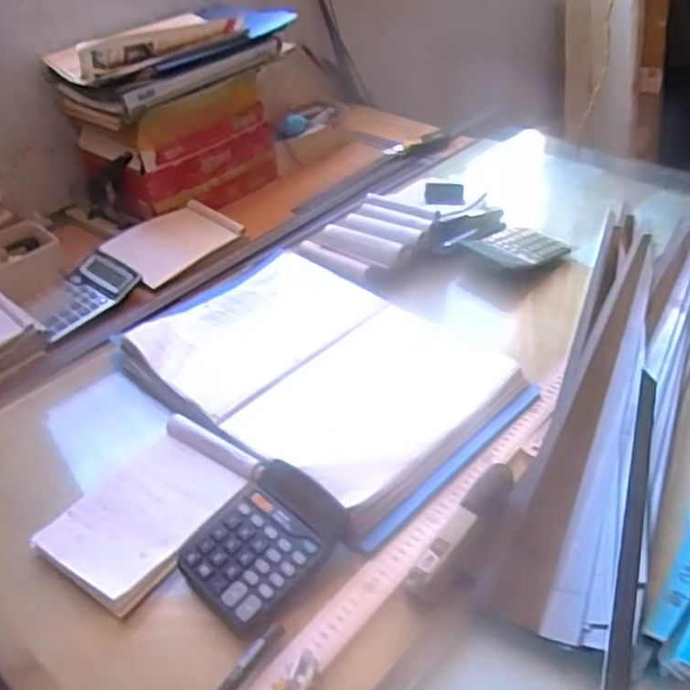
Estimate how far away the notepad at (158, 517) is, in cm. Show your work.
Edges: (219, 437), (75, 583)
Real size: about 21.1 cm
Size in the image = sqrt((219 - 75)^2 + (583 - 437)^2) = 205 px
Focal length: about 690 px
Depth = focal length * real size / size in the image = 690 * 21.1 / 205 = 71.0 cm
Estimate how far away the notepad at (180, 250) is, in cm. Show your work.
Edges: (98, 249), (243, 227)
Real size: about 24.1 cm
Size in the image = sqrt((243 - 98)^2 + (249 - 227)^2) = 147 px
Depth = focal length * real size / size in the image = 690 * 24.1 / 147 = 113.1 cm
